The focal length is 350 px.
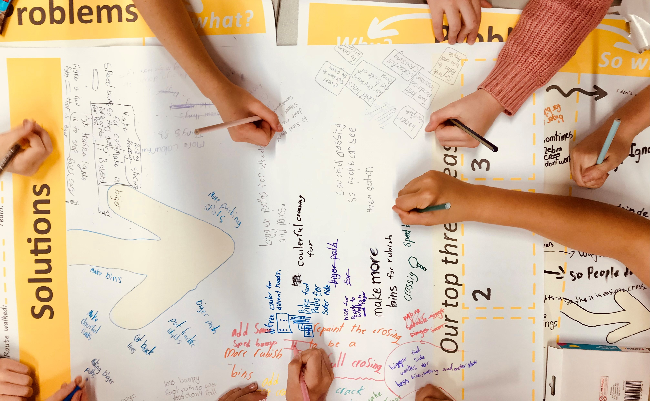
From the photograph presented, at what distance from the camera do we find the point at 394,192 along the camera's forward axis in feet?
2.55

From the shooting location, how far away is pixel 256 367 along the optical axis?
0.78m

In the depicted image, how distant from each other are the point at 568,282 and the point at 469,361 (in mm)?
283

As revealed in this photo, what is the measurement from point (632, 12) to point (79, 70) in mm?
1205

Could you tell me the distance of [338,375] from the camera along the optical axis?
783 mm

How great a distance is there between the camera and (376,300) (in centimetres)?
78

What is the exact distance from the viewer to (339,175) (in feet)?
2.54

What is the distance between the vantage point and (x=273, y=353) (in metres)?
0.78

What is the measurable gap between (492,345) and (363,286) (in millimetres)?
314

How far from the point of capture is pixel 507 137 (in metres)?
0.78

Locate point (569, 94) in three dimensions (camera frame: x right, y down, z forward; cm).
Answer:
(54, -24, 78)

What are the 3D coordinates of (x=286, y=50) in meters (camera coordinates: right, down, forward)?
(-0.08, -0.32, 0.77)

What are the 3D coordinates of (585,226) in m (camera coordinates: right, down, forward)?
(0.53, 0.05, 0.73)

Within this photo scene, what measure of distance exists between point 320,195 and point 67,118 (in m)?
0.58

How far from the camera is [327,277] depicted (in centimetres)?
78

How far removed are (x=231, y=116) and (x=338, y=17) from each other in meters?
0.31

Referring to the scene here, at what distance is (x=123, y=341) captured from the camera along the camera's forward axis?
30.5 inches

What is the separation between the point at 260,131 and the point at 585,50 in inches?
28.9
